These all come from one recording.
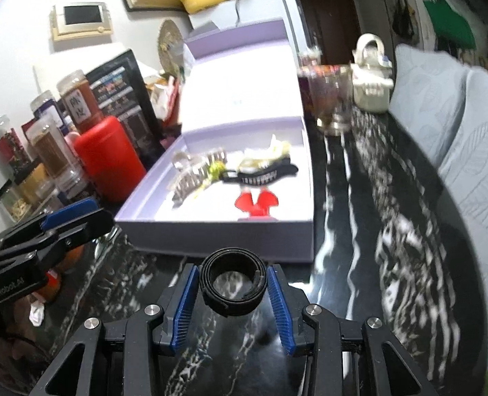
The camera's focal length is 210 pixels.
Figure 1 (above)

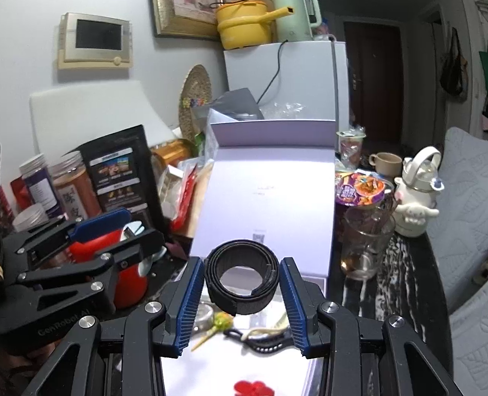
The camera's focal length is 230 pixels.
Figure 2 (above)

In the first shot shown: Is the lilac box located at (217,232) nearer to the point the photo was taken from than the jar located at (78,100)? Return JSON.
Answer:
{"result": true}
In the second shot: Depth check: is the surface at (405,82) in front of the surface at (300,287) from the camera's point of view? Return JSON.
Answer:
{"result": false}
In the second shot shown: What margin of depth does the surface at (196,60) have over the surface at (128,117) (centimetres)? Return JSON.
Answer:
{"result_cm": 28.9}
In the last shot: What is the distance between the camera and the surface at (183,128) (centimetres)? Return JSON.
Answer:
{"result_cm": 58.2}
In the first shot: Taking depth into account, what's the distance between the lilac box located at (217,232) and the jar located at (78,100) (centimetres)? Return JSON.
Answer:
{"result_cm": 33.4}
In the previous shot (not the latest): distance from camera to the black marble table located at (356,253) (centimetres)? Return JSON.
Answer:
{"result_cm": 18.2}
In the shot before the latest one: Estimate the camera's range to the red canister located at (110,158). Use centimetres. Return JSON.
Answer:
{"result_cm": 30.9}
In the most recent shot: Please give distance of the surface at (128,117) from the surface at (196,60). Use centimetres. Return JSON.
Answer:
{"result_cm": 47.4}
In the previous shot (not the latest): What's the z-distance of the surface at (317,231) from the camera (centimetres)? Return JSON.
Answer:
{"result_cm": 21.5}
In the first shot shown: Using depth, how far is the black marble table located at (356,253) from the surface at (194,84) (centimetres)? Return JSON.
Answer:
{"result_cm": 42.2}
